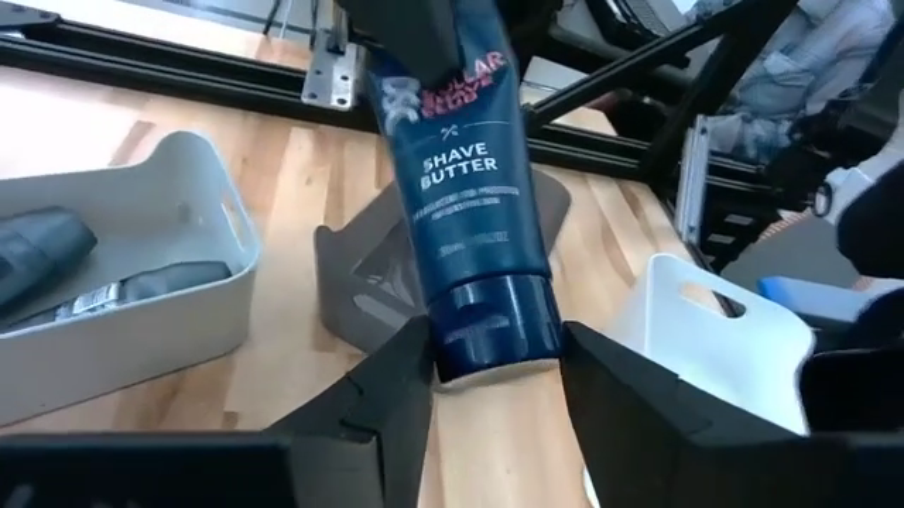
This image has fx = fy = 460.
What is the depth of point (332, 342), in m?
0.319
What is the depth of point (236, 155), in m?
0.419
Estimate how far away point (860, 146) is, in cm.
59.6
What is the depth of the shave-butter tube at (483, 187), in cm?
11.3
